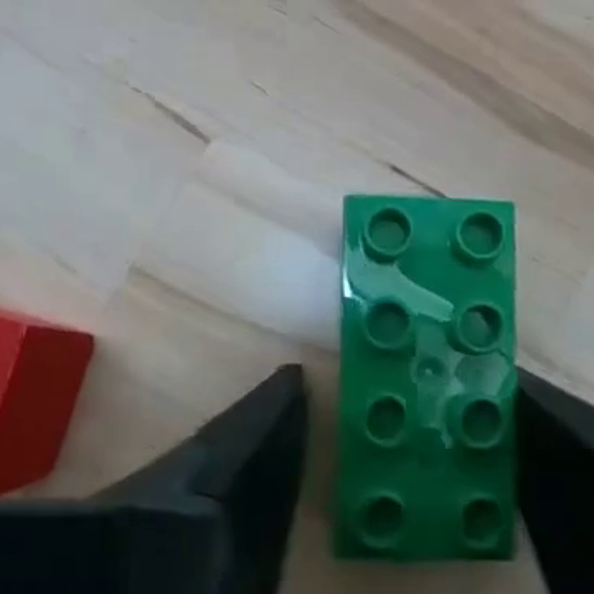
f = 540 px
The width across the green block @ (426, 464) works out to 3.0 centimetres.
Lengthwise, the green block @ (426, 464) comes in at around 5.8 centimetres.
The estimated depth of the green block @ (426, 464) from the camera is 8.6 centimetres.
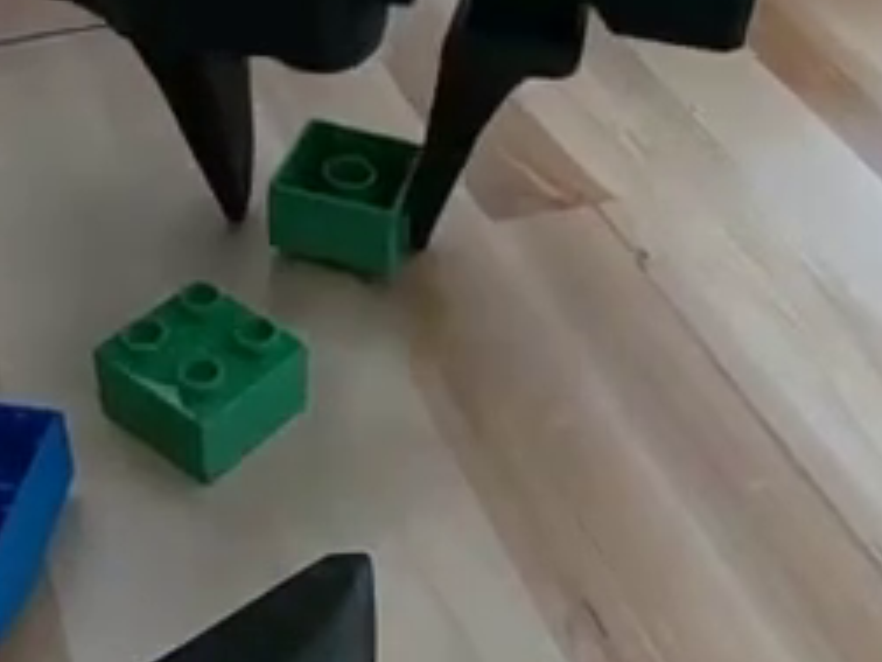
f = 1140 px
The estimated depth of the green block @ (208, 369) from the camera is 23.8 centimetres.
